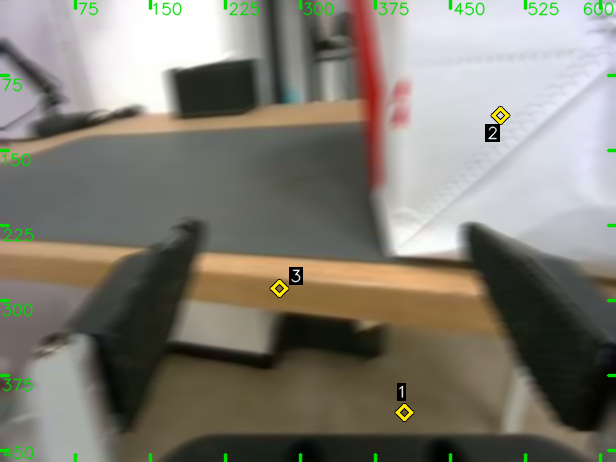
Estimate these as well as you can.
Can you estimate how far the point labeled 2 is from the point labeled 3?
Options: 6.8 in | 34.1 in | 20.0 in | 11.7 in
6.8 in
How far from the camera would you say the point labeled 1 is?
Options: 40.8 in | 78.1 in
40.8 in
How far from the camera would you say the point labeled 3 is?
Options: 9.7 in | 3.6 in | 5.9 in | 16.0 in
9.7 in
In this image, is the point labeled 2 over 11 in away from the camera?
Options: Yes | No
No
